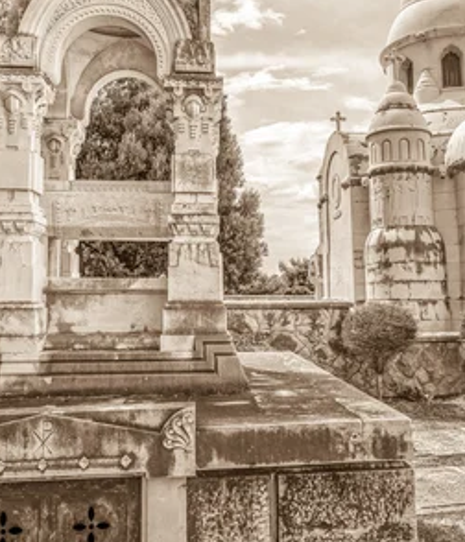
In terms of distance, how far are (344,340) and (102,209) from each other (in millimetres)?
8611

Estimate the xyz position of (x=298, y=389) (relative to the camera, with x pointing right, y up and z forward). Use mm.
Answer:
(456, -807, 4366)

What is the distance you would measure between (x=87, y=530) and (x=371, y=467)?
4.72 ft

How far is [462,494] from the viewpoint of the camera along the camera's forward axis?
20.7 feet

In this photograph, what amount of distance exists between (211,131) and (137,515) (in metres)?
2.67

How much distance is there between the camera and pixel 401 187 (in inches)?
613

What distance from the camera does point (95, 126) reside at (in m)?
18.4

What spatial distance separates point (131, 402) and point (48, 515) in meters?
0.72

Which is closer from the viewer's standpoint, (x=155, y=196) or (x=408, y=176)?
(x=155, y=196)

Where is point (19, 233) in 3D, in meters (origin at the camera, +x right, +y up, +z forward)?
(-1.46, 0.27, 4.37)

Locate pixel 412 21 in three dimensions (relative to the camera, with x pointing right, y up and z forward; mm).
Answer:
(6236, 8681, 20838)

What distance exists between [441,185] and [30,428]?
48.6 feet

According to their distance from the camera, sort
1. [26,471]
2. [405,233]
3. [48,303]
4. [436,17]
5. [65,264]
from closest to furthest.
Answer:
1. [26,471]
2. [48,303]
3. [65,264]
4. [405,233]
5. [436,17]

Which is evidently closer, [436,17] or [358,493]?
[358,493]

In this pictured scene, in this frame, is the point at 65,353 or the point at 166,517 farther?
the point at 65,353

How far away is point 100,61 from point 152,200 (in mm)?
1700

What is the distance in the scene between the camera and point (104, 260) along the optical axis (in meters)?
18.0

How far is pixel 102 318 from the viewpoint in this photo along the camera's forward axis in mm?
4570

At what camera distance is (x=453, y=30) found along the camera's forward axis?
1999 centimetres

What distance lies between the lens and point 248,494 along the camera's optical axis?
125 inches

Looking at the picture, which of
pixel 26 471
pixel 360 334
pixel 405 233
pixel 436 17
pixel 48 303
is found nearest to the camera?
pixel 26 471

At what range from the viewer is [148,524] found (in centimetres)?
310

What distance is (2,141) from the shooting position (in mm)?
4433
